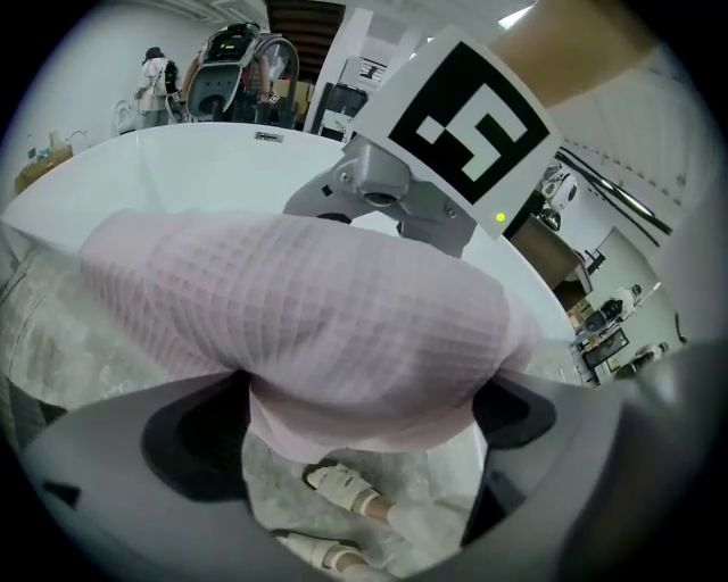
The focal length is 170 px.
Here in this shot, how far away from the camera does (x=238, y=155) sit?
0.440m

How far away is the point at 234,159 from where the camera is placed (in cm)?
44.7

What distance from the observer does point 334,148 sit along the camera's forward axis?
49.6 cm

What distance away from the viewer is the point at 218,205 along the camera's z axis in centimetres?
53.0

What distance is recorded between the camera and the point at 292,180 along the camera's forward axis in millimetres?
538

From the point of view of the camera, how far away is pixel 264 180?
1.704ft

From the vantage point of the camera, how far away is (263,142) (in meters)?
0.438

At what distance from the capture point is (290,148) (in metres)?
0.470

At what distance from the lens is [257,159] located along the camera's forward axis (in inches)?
18.49
